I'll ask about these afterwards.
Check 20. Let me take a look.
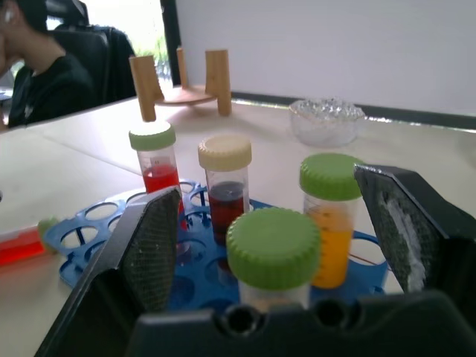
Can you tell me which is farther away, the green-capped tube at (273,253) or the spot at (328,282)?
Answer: The spot at (328,282).
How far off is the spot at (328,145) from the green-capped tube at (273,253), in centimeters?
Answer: About 39.0 cm.
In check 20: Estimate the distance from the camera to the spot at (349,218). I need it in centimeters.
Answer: About 15.8 cm.
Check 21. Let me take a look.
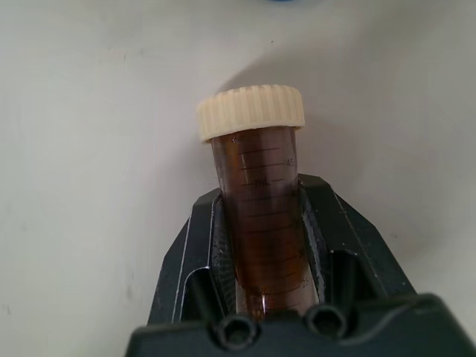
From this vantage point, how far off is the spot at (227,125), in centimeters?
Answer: About 7.8 cm.
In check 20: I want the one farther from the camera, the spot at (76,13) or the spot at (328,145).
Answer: The spot at (76,13).
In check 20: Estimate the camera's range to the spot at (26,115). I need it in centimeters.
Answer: About 94.0 cm.
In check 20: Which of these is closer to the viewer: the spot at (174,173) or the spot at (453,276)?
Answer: The spot at (453,276).
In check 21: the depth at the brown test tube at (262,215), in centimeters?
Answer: About 8.0 cm.
